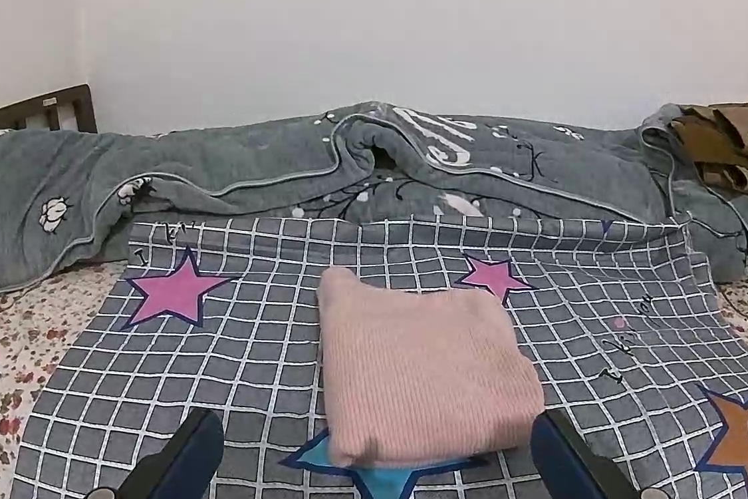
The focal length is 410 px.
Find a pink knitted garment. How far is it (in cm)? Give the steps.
Position in the image: (429, 377)
Edges: (323, 369), (524, 356)
Span in the image = sqrt((524 - 323)^2 + (369 - 356)^2) = 201 px
Physical span ≈ 18.3 cm
Distance = focal length * physical span / span in the image = 410 * 18.3 / 201 = 37.3 cm
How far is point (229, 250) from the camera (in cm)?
60.8
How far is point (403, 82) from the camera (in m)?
0.902
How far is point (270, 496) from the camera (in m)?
0.303
